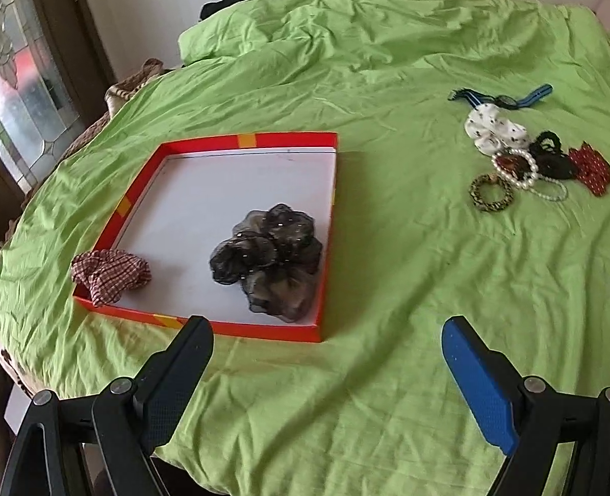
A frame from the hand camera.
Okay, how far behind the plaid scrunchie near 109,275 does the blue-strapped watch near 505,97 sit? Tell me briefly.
7.4 in behind.
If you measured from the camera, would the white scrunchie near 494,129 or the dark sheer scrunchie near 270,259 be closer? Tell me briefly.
The dark sheer scrunchie sits closer.
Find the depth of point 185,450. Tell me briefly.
Roughly 7.6 in from the viewpoint.
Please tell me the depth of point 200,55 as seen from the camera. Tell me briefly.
25.3 in.
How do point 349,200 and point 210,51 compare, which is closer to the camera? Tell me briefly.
It looks like point 349,200 is nearer.
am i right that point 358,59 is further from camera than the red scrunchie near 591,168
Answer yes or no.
yes
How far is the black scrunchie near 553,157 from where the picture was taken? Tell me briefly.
11.7 in from the camera.
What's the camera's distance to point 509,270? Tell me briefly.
Approximately 9.8 in.
